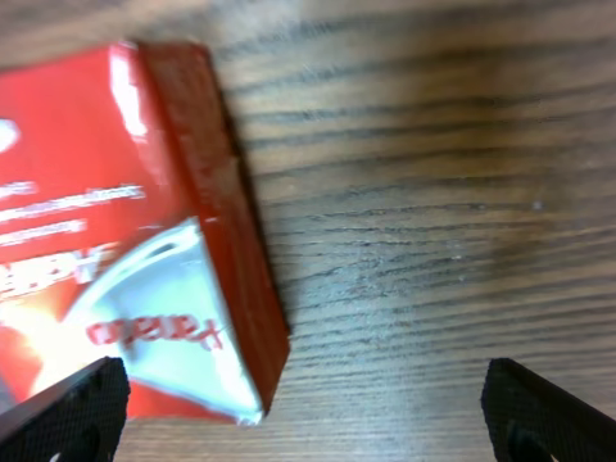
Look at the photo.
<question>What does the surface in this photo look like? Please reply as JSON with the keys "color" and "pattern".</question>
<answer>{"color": "brown", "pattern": "wood grain"}</answer>
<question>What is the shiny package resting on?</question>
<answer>The shiny package is resting on a brown wood-grain surface.</answer>
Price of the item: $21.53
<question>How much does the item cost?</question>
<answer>The item costs $21.53.</answer>
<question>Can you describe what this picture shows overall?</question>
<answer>A shiny red package with white lettering and a pale panel sits at the left of a brown wood-grain surface. The rest of the surface is mostly bare, and dark gripper tips poke in at the two bottom corners. The picture is rather blurry, especially around the package.</answer>
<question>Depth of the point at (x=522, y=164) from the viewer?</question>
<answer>96mm</answer>
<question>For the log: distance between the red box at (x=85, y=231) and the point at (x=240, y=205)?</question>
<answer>35mm</answer>
